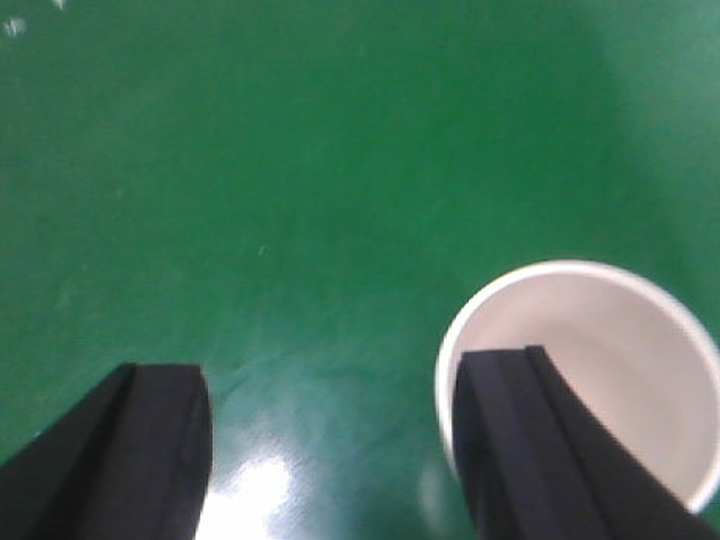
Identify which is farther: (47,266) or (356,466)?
(47,266)

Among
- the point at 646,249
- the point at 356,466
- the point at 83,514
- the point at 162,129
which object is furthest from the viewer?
the point at 162,129

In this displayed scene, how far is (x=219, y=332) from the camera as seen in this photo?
343mm

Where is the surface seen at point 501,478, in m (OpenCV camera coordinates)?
(0.016, 0.023, 0.089)

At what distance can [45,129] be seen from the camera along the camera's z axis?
392 millimetres

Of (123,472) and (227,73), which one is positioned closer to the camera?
(123,472)

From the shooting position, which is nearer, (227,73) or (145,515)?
(145,515)

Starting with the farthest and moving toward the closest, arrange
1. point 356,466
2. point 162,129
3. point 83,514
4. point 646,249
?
point 162,129, point 646,249, point 356,466, point 83,514

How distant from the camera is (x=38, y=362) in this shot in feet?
1.12

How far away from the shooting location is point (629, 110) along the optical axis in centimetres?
37.9

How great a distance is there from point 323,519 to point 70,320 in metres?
0.14

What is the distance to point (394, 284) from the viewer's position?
1.142 ft

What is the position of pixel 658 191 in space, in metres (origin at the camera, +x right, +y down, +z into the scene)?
(0.138, -0.037, 0.361)

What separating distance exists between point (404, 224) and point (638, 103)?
13.3cm

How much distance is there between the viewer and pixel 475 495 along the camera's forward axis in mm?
106

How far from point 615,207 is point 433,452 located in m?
0.14

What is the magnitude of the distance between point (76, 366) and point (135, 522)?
278mm

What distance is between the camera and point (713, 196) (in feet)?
1.18

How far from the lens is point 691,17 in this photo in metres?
0.40

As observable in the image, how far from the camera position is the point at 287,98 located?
0.39 metres

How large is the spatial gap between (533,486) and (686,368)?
0.16 meters

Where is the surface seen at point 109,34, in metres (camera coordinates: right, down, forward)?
(-0.140, -0.131, 0.416)

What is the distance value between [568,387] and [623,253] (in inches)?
10.31
